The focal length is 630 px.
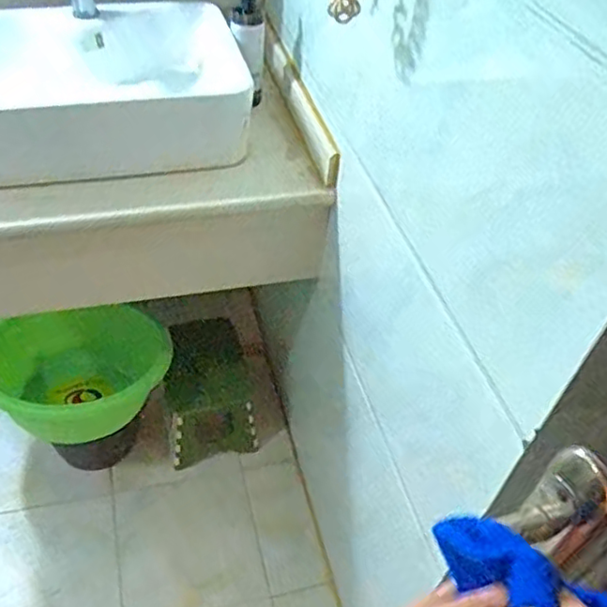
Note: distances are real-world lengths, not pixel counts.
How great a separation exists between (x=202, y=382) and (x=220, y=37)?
0.734m

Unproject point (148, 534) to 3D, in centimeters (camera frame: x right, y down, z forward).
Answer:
(-33.4, 49.8, 133.3)

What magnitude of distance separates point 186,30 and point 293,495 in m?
0.978

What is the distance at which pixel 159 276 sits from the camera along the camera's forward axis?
1.051m

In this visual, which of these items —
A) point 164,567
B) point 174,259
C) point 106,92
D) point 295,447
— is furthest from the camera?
point 295,447

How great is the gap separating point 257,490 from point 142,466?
270mm

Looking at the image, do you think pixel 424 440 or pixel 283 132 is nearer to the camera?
pixel 424 440

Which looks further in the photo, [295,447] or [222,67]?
[295,447]

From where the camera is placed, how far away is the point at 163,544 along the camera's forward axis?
1.319 meters

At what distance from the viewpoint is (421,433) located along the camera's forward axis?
97.2cm

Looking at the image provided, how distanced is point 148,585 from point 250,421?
1.363 feet

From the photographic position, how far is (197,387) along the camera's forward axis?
4.769 feet

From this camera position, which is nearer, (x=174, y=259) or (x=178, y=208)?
(x=178, y=208)

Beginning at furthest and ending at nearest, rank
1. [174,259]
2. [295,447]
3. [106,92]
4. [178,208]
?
1. [295,447]
2. [106,92]
3. [174,259]
4. [178,208]

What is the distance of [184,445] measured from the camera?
1434 millimetres

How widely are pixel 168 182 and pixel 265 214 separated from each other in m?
0.158

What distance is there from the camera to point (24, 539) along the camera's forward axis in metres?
1.346

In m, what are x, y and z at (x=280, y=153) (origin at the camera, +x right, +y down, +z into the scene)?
(-0.039, -0.242, 1.030)

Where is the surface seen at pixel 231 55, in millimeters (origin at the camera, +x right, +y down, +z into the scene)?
(-144, -486, 1253)

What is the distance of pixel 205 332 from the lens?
4.777ft

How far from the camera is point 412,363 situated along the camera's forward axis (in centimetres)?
94.7

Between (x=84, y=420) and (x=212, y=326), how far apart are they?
1.232 ft

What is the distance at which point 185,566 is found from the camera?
1288 mm
